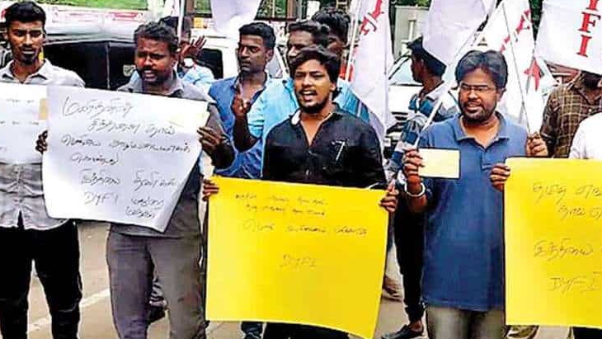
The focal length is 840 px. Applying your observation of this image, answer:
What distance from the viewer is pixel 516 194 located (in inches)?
118

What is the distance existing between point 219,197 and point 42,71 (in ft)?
4.32

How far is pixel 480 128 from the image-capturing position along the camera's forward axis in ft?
10.8

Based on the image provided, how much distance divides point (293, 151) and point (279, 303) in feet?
2.02

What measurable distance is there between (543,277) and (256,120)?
1702 millimetres

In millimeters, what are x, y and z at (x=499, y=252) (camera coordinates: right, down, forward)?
(777, 327, 3252)

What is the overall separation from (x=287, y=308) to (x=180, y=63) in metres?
2.12

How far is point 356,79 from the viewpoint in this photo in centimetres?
454

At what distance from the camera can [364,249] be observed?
3.27 m

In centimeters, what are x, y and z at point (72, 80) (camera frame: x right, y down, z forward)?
(-111, -44, 420)

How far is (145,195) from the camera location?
363 cm

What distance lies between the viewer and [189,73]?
5878 millimetres

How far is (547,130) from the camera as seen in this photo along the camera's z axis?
442cm

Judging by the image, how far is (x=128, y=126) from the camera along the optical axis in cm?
360

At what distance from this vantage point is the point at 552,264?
299cm

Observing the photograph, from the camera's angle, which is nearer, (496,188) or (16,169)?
(496,188)

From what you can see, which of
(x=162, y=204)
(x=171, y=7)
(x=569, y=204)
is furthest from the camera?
(x=171, y=7)

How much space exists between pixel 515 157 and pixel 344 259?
0.78 m

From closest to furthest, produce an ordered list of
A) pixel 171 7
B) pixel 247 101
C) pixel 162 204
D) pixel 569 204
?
pixel 569 204 < pixel 162 204 < pixel 247 101 < pixel 171 7

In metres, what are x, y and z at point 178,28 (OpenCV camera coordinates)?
(-0.65, -0.75, 4.49)

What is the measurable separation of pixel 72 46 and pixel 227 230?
566cm

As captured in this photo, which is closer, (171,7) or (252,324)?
(252,324)
